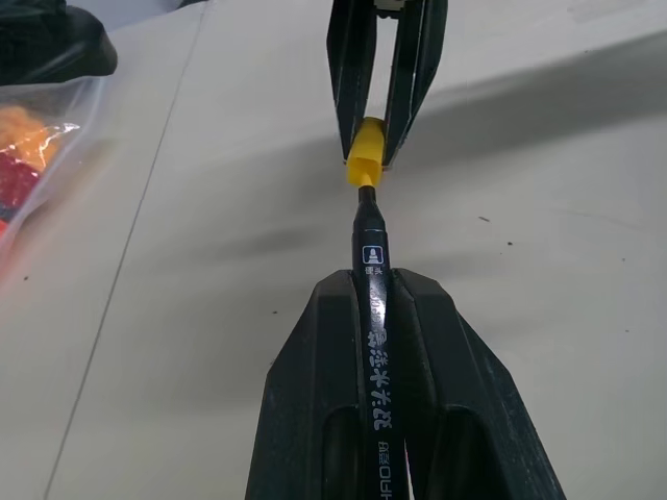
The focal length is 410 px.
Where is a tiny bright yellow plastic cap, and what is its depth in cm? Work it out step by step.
Location: (365, 158)
Endpoints: (350, 150), (382, 153)
Size in pixels = sqrt((382 - 350)^2 + (153 - 150)^2) = 32 px
Actual size ≈ 1.0 cm
Distance = focal length * actual size / size in pixels = 410 * 1.0 / 32 = 12.8 cm
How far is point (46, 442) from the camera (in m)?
0.193
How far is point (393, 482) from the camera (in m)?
0.067
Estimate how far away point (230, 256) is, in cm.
23.5
